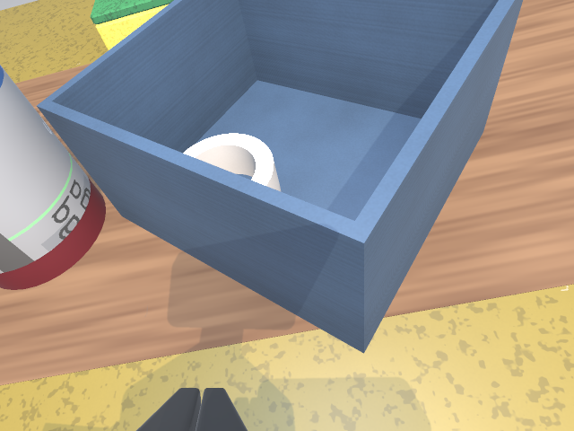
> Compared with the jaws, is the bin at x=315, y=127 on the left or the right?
right
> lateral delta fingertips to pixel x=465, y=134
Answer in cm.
8.4 centimetres right
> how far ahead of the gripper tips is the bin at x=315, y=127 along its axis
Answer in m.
0.137 metres
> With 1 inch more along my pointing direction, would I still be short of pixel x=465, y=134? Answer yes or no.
yes
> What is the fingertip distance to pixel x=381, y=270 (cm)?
5.8 centimetres
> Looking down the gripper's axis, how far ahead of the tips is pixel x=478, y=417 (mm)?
29 millimetres
